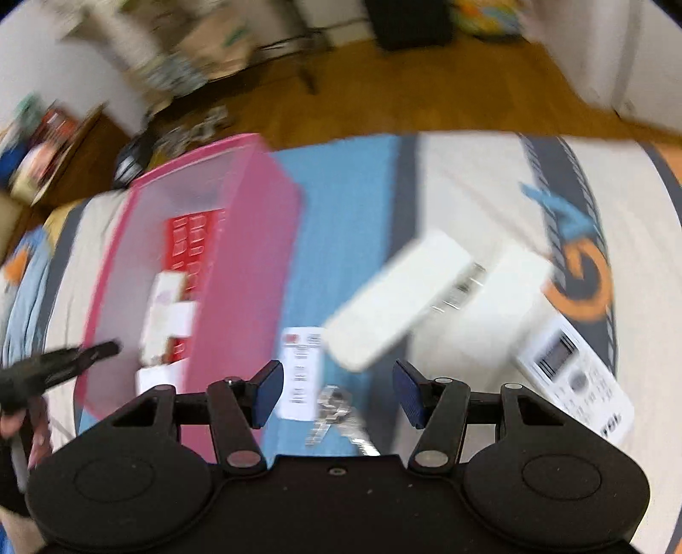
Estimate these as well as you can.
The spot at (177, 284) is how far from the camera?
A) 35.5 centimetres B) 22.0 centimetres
A)
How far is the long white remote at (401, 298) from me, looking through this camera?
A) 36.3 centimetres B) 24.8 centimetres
B)
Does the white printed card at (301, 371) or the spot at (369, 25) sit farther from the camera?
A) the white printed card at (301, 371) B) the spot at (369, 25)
B)
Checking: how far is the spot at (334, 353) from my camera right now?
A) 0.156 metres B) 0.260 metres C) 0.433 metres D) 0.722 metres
B)
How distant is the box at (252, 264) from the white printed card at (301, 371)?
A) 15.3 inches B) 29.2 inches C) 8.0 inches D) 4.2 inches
D)
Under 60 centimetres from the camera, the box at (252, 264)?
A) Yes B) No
A)
